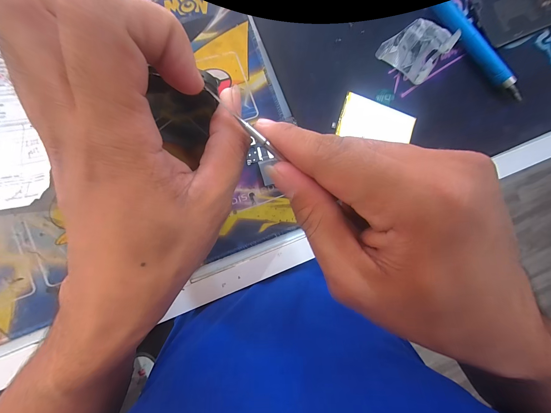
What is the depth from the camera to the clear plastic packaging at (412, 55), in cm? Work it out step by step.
Edges: (459, 31), (414, 85)
True span across the view: about 8.5 cm
Span in pixels = sqrt((459 - 414)^2 + (85 - 31)^2) = 70 px
Focal length: about 250 px
Distance from the camera = focal length * true span / span in pixels = 250 * 8.5 / 70 = 30.4 cm
